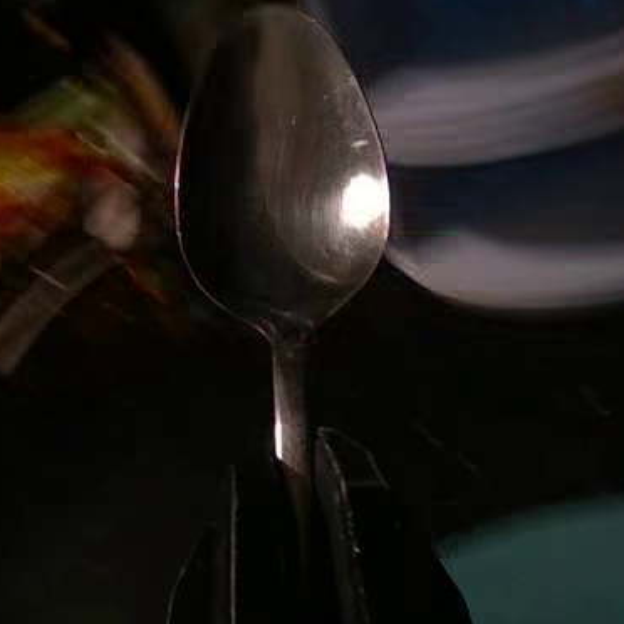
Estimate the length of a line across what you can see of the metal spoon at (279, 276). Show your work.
True size ≈ 3.3 cm
Opposite edges: (195, 276), (368, 276)
Size in pixels = 368 - 195 = 173 px
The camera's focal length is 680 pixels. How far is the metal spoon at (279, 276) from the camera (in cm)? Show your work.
Distance from the camera = focal length * true size / size in pixels = 680 * 3.3 / 173 = 13.0 cm
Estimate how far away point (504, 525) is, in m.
0.273
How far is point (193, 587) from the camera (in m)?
0.075
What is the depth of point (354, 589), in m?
0.071
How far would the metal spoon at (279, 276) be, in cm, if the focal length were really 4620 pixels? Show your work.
Distance from the camera = focal length * true size / size in pixels = 4620 * 3.3 / 173 = 88.1 cm
